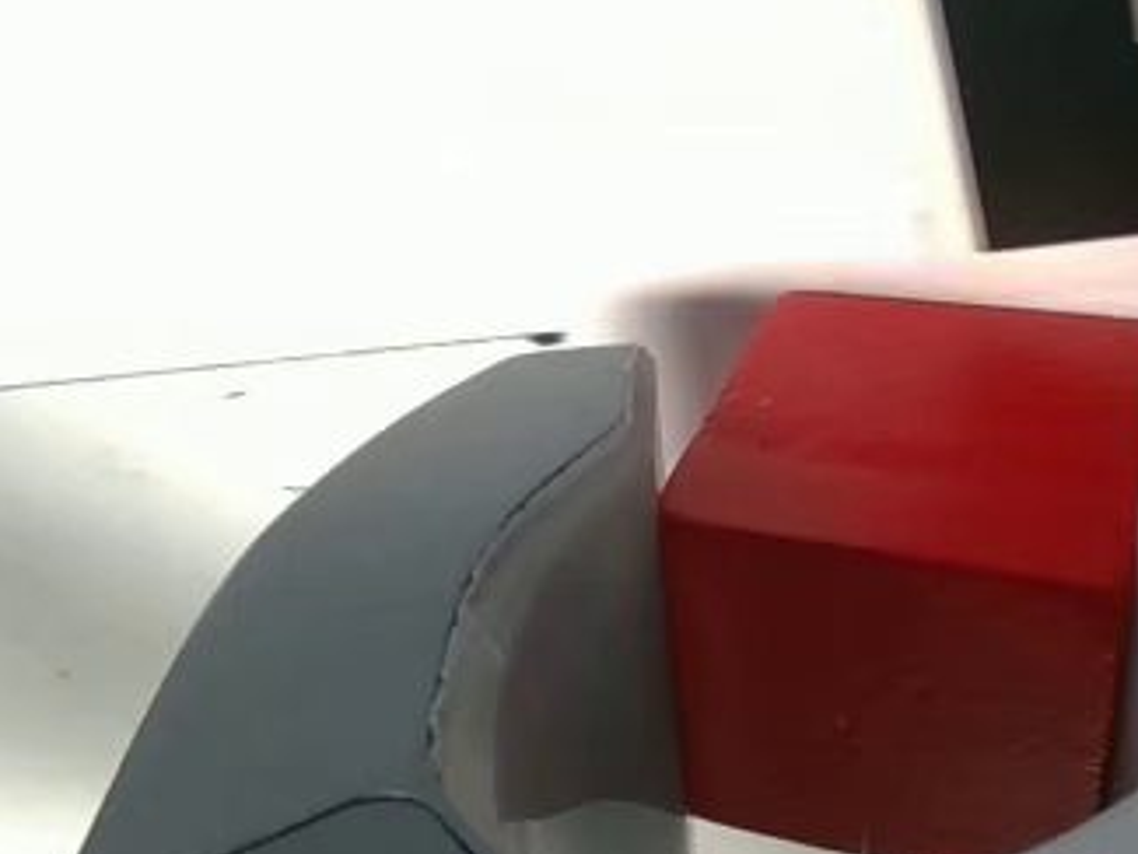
- narrower than 20 millimetres, the red cube? Return JSON.
- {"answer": false}
- i need the depth for the red cube
Report lengths in mm. Return JSON.
- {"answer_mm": 111}
